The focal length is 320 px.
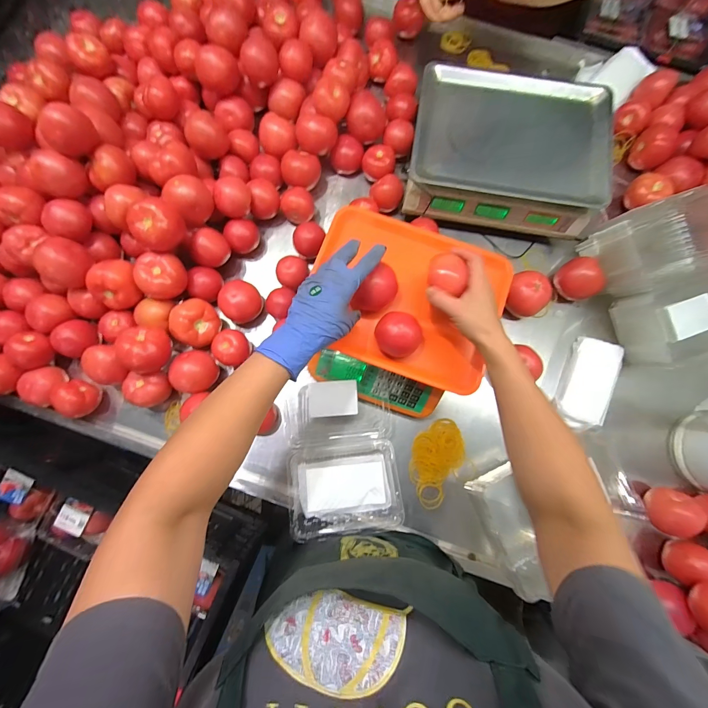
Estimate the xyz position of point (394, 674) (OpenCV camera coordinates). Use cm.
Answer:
(2.7, 20.8, 21.1)

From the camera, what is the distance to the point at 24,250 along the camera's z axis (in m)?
0.514

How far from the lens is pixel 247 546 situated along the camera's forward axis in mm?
610

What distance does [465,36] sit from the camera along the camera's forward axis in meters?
0.686

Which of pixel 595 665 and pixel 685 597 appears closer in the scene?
pixel 595 665

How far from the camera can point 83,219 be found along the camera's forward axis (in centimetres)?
55.1

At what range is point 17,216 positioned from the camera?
0.515m

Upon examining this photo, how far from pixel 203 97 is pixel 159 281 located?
414mm

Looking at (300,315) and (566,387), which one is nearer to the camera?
(300,315)

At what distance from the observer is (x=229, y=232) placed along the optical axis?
58.8 cm

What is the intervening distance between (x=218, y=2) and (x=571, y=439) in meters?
0.921

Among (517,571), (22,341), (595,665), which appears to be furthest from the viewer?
(22,341)

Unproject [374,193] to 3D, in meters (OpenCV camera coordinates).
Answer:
(0.038, -0.301, 0.606)

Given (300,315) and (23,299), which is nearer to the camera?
(300,315)

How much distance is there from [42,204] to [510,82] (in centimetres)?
83.2

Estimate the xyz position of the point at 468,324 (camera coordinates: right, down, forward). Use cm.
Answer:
(14.3, -3.7, 40.5)

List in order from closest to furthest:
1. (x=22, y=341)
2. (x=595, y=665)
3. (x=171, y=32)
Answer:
(x=595, y=665), (x=22, y=341), (x=171, y=32)

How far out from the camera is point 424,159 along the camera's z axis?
1.793 ft

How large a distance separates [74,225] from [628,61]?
1093 mm

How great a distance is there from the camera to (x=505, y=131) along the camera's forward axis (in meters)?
0.574

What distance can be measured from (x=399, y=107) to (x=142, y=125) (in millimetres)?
499

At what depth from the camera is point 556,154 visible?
1.830 ft

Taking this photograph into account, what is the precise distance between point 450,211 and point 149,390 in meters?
0.609
